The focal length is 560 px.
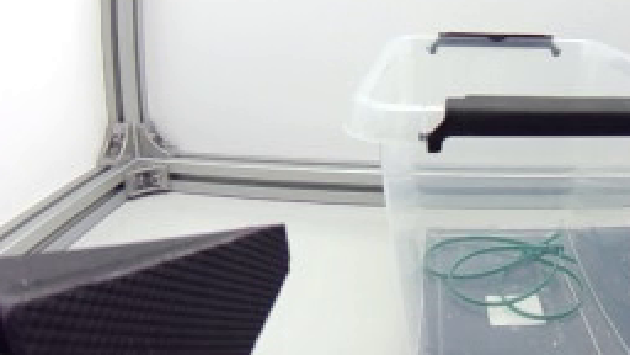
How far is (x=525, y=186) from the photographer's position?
24.0 cm

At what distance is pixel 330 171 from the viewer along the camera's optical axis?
0.624 meters

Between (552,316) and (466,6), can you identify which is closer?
(552,316)

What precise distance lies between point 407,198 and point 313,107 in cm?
40.9

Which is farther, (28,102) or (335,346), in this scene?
(28,102)

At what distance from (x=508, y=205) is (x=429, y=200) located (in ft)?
0.121

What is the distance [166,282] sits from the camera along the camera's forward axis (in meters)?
0.068

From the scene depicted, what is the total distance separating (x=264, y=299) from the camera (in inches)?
3.69

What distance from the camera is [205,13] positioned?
2.114ft

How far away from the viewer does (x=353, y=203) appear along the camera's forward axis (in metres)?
0.622

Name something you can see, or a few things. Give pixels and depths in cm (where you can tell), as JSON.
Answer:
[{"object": "looped green tie", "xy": [510, 274]}, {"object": "bin", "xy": [545, 80], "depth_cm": 46.6}]

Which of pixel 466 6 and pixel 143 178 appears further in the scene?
pixel 143 178

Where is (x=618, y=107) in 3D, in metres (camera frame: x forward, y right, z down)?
(0.208, 0.127, -0.027)

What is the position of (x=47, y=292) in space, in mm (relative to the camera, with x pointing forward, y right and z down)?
(51, -27, 12)

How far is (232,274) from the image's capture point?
84mm

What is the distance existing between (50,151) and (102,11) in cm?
18.0

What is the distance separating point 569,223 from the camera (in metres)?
0.246
